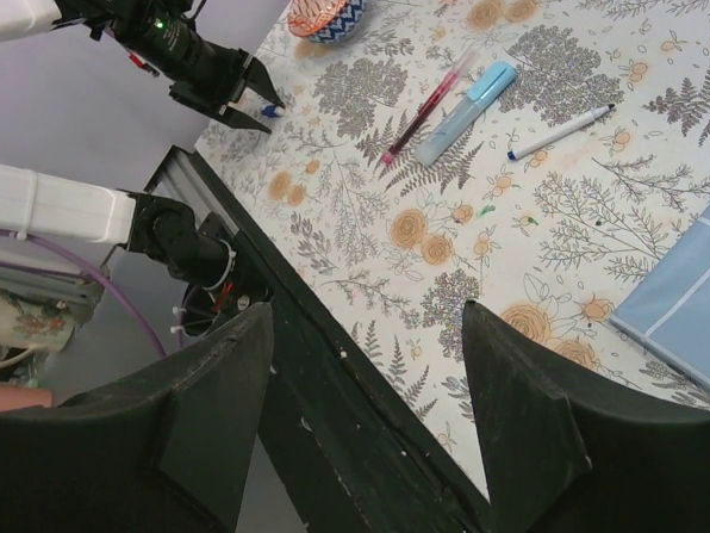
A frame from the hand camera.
- Is it wrong to say the thin maroon-red pen seen at <468, 59> isn't to the left of the white pen seen at <587, 118>?
- yes
- To increase the gap between the white pen seen at <587, 118> and the thin maroon-red pen seen at <468, 59> by moving only the white pen seen at <587, 118>, do I sweep it left or right in the image?
- right
